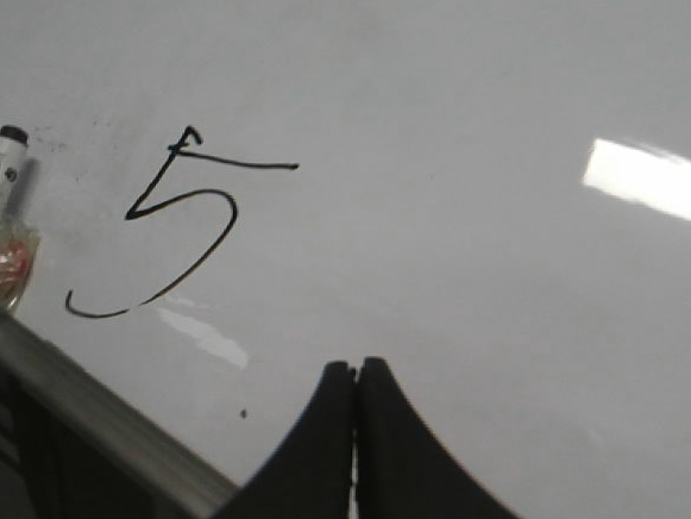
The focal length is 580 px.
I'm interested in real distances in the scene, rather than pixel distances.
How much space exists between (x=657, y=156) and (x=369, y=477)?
0.19 meters

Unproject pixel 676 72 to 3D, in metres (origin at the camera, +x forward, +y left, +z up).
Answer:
(0.222, -0.128, 0.073)

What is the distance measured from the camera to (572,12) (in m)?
0.24

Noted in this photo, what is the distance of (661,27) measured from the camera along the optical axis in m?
0.23

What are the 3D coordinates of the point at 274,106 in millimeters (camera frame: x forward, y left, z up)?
(281, 34, 74)

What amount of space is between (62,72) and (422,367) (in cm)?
26.6

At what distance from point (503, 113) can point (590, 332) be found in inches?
3.77

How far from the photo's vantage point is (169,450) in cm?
24.4

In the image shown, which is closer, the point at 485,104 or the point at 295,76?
the point at 485,104

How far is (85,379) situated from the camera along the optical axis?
0.881 feet

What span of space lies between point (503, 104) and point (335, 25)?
9.5cm

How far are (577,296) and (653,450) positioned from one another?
0.06 m

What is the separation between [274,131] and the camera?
0.28 meters

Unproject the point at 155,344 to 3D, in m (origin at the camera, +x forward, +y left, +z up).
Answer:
(0.263, 0.084, -0.038)

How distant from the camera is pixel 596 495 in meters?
0.19

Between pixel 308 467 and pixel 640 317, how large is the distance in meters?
0.17

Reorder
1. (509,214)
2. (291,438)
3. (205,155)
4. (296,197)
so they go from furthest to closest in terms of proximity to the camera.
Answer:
1. (205,155)
2. (296,197)
3. (509,214)
4. (291,438)

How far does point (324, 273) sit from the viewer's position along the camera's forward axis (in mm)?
247

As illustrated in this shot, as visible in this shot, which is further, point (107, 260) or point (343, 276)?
point (107, 260)

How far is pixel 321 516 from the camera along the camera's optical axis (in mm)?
66

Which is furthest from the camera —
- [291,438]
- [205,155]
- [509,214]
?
[205,155]

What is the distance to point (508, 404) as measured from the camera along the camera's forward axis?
0.21 m

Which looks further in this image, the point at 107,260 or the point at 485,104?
the point at 107,260
